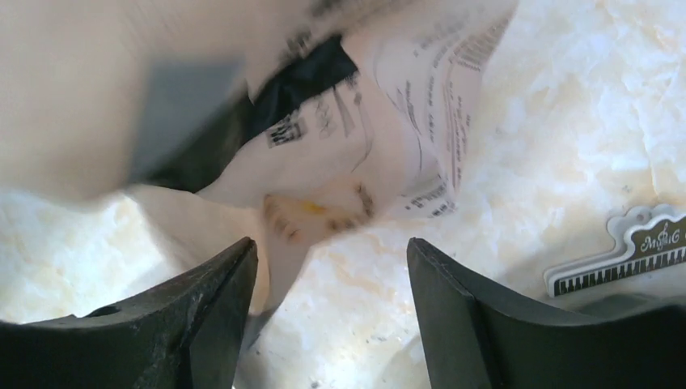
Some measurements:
Taking depth into account, what's the distance between the point at (224, 331) and the point at (570, 21)?
About 11.4in.
Estimate the extra distance from the camera to the point at (298, 38) compared with the point at (244, 270).
4.8in farther.
How far off is the point at (139, 348) from whoever took this picture?
Somewhere near 2.4in.
Camera-wise, the point at (224, 331) or the point at (570, 21), which is closer?
The point at (224, 331), by the look of it.
Camera distance of the point at (65, 249)?
Maybe 11.0in.
How distant is the point at (298, 38) from the point at (244, 270)?
Around 7.4in, point to point.
Find the depth of the point at (542, 301).
Depth: 10.1in.
